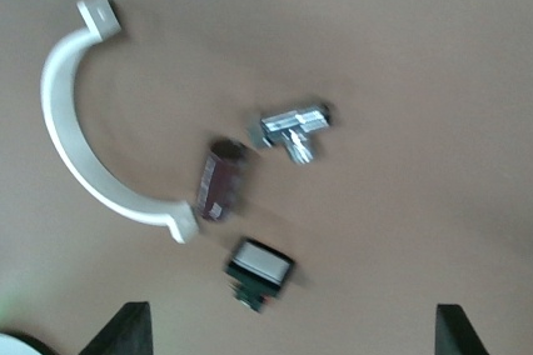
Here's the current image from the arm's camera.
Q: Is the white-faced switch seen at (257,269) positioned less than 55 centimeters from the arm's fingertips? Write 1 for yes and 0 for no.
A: 1
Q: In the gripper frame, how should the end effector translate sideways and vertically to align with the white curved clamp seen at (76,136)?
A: left by 20.1 centimeters, up by 5.0 centimeters
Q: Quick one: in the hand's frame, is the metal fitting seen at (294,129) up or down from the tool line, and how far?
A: up by 6.0 centimeters
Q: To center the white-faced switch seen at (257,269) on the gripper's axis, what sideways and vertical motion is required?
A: left by 4.4 centimeters, down by 5.4 centimeters
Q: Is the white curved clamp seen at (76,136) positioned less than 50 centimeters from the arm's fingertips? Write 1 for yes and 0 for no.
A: 1
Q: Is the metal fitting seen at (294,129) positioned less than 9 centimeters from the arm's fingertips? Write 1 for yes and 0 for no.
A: 0
